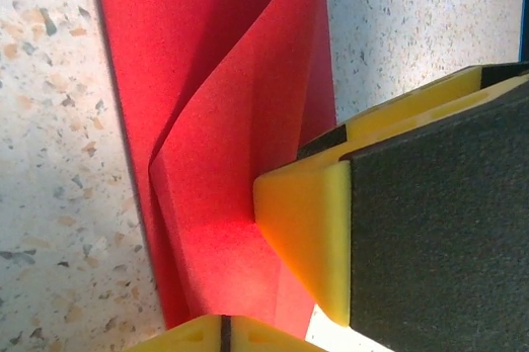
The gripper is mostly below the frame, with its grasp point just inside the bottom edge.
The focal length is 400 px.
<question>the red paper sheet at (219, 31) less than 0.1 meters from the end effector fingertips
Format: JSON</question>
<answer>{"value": true}</answer>
